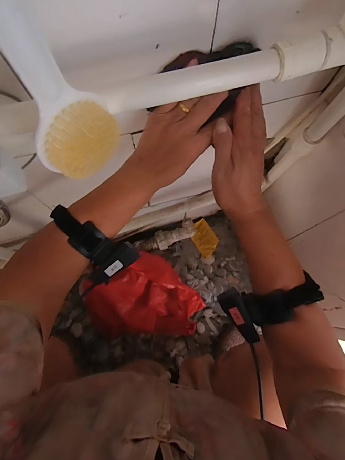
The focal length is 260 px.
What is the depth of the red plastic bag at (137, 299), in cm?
80.0
